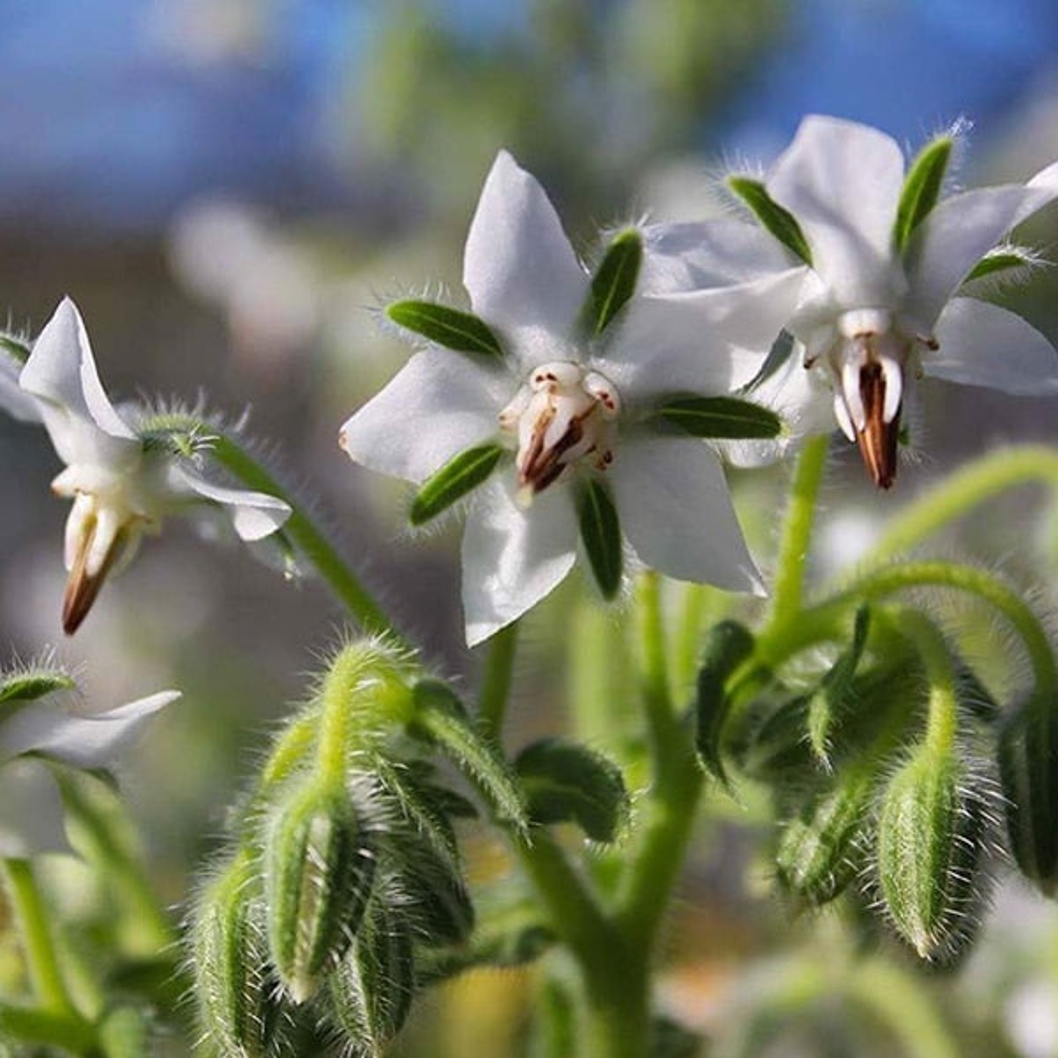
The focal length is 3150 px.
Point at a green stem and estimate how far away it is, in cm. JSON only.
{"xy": [797, 531], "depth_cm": 17.3}
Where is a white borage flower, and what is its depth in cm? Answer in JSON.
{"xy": [572, 409], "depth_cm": 15.9}
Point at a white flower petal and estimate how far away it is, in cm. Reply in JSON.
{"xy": [699, 337], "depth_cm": 15.6}
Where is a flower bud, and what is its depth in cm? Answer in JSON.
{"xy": [314, 882], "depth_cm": 15.1}
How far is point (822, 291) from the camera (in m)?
0.16
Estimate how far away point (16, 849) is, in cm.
16.4
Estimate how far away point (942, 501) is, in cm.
19.0
